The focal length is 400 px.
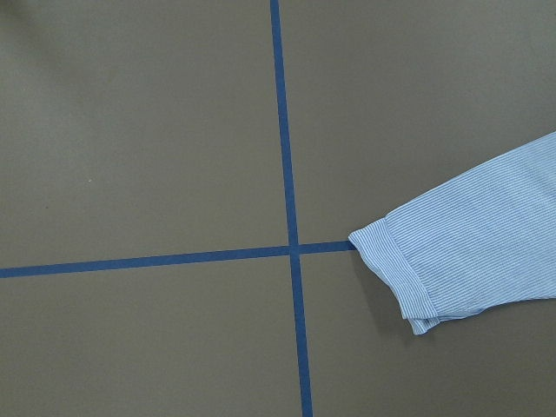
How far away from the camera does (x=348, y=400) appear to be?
1.256 ft

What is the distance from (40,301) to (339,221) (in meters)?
0.32

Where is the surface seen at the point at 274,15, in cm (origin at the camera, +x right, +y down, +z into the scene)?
(-0.5, -22.8, 47.0)

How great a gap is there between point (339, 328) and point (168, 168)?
245 mm

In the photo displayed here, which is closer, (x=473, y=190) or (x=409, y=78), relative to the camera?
(x=473, y=190)

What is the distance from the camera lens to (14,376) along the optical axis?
0.41 m

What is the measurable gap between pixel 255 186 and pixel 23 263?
0.858 feet

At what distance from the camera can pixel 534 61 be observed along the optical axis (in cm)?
43.8

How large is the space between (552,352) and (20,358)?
524 mm

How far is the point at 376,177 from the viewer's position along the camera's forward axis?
0.42m

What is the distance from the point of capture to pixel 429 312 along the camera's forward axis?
0.38m

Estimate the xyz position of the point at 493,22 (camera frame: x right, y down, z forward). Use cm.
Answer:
(24.1, -21.1, 45.0)

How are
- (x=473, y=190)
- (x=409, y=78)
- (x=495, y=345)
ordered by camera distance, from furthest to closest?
(x=409, y=78), (x=473, y=190), (x=495, y=345)

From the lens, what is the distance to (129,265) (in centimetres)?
42.2

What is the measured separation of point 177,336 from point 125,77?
0.30m

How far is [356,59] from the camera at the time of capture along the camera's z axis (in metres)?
0.45

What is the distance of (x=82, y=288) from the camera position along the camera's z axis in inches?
16.54

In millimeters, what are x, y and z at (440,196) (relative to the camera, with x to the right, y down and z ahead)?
(165, -15, 414)

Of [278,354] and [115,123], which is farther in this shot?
[115,123]

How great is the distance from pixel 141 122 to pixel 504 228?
400 millimetres

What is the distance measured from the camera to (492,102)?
1.415ft

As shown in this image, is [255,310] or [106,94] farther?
[106,94]

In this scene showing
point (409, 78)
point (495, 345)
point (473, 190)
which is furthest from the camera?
point (409, 78)
